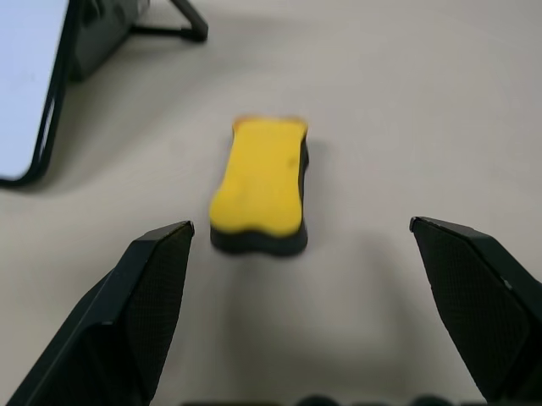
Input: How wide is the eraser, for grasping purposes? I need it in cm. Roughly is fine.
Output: Around 3 centimetres
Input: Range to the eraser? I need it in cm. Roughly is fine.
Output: Around 13 centimetres
